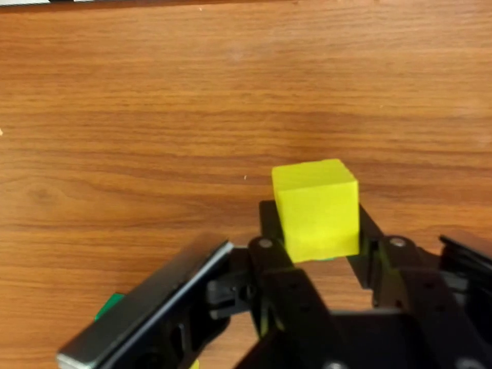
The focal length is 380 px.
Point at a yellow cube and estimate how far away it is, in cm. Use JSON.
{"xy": [319, 219], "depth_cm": 14.3}
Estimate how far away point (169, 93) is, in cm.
23.6
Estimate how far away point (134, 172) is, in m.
0.251
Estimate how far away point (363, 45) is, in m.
0.216
